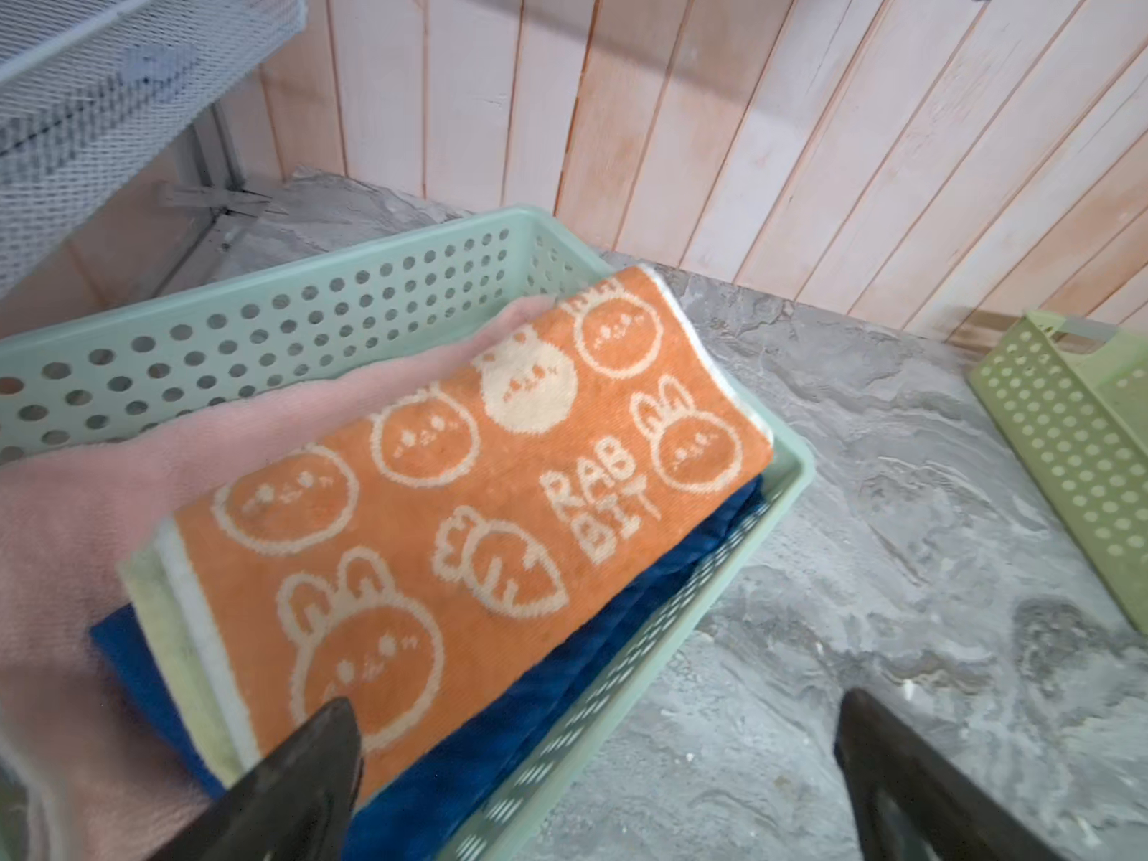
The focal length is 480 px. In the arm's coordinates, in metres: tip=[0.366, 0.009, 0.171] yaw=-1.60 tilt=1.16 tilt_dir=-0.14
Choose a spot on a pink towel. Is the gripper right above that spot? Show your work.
Pink towel: pixel (56, 536)
Going straight down, the gripper lands at: (525, 783)
Error right in the picture ≈ -0.189 m
Error up in the picture ≈ 0.076 m
Picture right, in the arm's axes = (cos(yaw), sin(yaw)) = (cos(-1.60), sin(-1.60)) = (-0.029, -1.000)
Picture up, in the arm's axes = (-sin(yaw), cos(yaw)) = (1.000, -0.029)
Move = error right × picture right + error up × picture up = -0.189 × (-0.029, -1.000) + 0.076 × (1.000, -0.029) = (0.081, 0.187) m
New position = tip + move = (0.366, 0.009) + (0.081, 0.187) = (0.447, 0.196) m
Distance to move = √(0.081² + 0.187²) = 0.204 m
Lined up (within 0.02 m)? 0.204 ≥ 0.02, so no
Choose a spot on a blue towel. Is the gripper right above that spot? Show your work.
Blue towel: pixel (594, 647)
Going straight down, the gripper lands at: (525, 783)
Error right in the picture ≈ 0.037 m
Error up in the picture ≈ 0.061 m
Picture right, in the arm's axes = (cos(yaw), sin(yaw)) = (cos(-1.60), sin(-1.60)) = (-0.029, -1.000)
Picture up, in the arm's axes = (-sin(yaw), cos(yaw)) = (1.000, -0.029)
Move = error right × picture right + error up × picture up = 0.037 × (-0.029, -1.000) + 0.061 × (1.000, -0.029) = (0.060, -0.039) m
New position = tip + move = (0.366, 0.009) + (0.060, -0.039) = (0.426, -0.030) m
Distance to move = √(0.060² + (-0.039)²) = 0.072 m
Lined up (within 0.02 m)? 0.072 ≥ 0.02, so no
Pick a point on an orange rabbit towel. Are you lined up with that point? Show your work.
Orange rabbit towel: pixel (479, 486)
Going straight down, the gripper lands at: (525, 783)
Error right in the picture ≈ -0.031 m
Error up in the picture ≈ 0.108 m
Picture right, in the arm's axes = (cos(yaw), sin(yaw)) = (cos(-1.60), sin(-1.60)) = (-0.029, -1.000)
Picture up, in the arm's axes = (-sin(yaw), cos(yaw)) = (1.000, -0.029)
Move = error right × picture right + error up × picture up = -0.031 × (-0.029, -1.000) + 0.108 × (1.000, -0.029) = (0.109, 0.028) m
New position = tip + move = (0.366, 0.009) + (0.109, 0.028) = (0.475, 0.037) m
Distance to move = √(0.109² + 0.028²) = 0.113 m
Lined up (within 0.02 m)? 0.113 ≥ 0.02, so no
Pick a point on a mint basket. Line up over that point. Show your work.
Mint basket: pixel (382, 249)
Going straight down, the gripper lands at: (525, 783)
Error right in the picture ≈ -0.104 m
Error up in the picture ≈ 0.234 m
Picture right, in the arm's axes = (cos(yaw), sin(yaw)) = (cos(-1.60), sin(-1.60)) = (-0.029, -1.000)
Picture up, in the arm's axes = (-sin(yaw), cos(yaw)) = (1.000, -0.029)
Move = error right × picture right + error up × picture up = -0.104 × (-0.029, -1.000) + 0.234 × (1.000, -0.029) = (0.237, 0.097) m
New position = tip + move = (0.366, 0.009) + (0.237, 0.097) = (0.603, 0.106) m
Distance to move = √(0.237² + 0.097²) = 0.256 m
Lined up already (within 0.02 m)? 0.256 ≥ 0.02, so no
